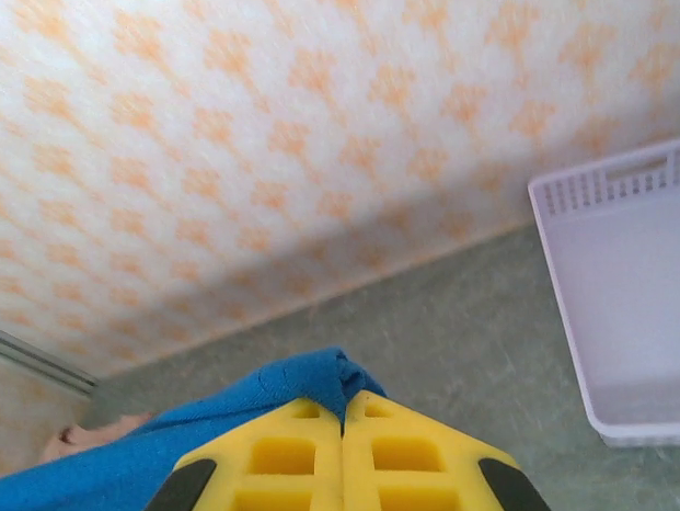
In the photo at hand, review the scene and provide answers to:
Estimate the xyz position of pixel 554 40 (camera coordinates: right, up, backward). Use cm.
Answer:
(24.0, 24.0, -46.7)

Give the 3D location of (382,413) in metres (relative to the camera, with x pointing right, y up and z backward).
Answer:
(0.008, -0.029, -0.080)

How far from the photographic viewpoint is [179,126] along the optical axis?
53.0cm

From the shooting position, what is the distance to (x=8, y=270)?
0.704 m

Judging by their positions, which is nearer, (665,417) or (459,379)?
(665,417)

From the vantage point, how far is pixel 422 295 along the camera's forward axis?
651 millimetres

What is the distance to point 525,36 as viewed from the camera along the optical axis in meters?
0.465

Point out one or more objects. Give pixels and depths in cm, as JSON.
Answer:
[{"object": "white basket", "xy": [636, 308], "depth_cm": 48.6}, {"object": "shirt", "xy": [286, 383], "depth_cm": 8.9}]

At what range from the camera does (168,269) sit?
2.335 feet

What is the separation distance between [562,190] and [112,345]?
858 millimetres

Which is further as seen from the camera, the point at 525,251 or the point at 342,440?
the point at 525,251

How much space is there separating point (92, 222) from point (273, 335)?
0.336m

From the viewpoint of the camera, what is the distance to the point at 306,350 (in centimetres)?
69.6

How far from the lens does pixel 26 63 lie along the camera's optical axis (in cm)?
46.9

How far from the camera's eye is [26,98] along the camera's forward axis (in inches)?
19.59

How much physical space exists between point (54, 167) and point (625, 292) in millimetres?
741

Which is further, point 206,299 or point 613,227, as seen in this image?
point 206,299

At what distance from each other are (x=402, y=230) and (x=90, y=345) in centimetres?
66.9
